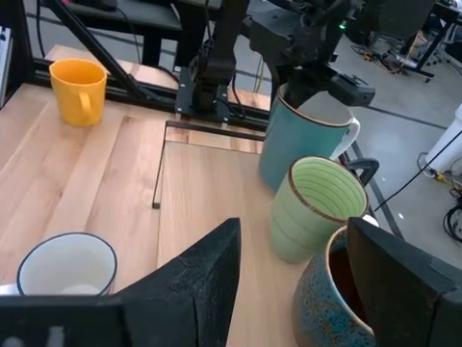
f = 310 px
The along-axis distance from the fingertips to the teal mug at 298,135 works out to 10 in.
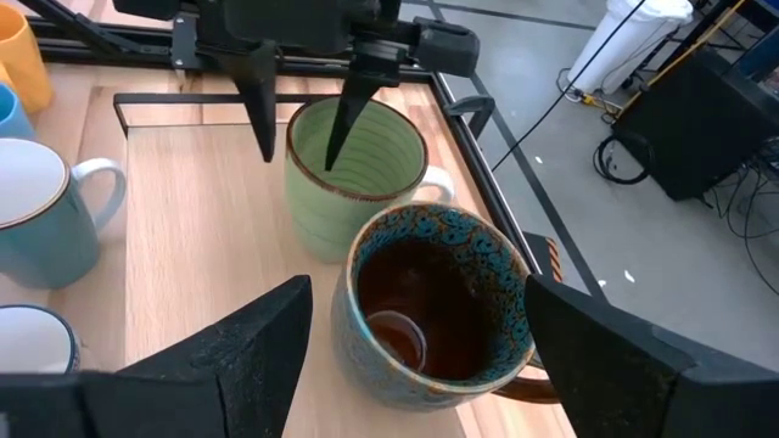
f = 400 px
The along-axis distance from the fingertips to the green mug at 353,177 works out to 8 in.
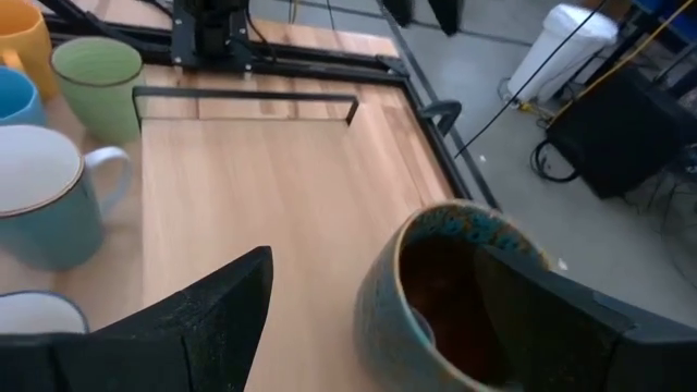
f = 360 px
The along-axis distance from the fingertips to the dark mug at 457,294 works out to 4 in.
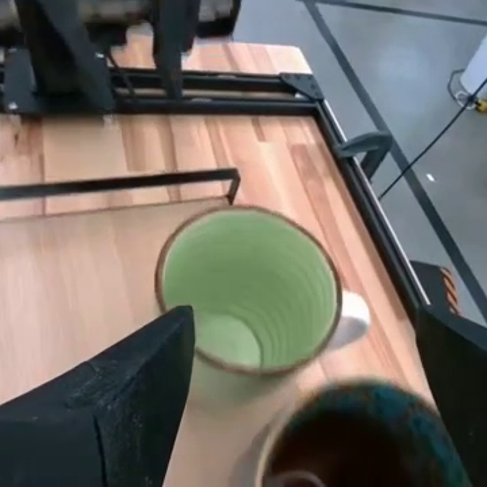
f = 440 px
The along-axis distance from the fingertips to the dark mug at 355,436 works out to 3 in.
